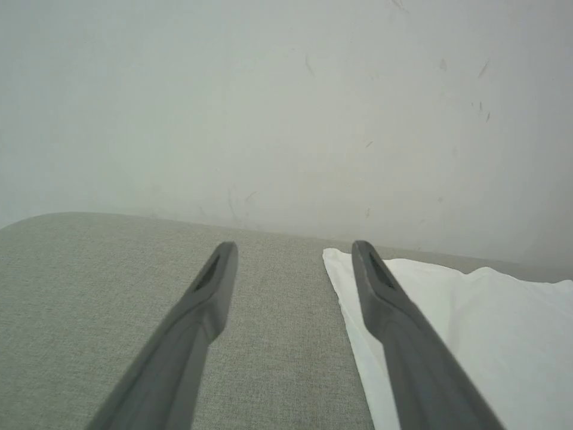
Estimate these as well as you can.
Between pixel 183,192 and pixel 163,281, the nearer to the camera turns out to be pixel 163,281.
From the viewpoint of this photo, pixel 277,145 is 20.0 inches away.
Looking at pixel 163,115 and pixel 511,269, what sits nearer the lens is pixel 511,269.
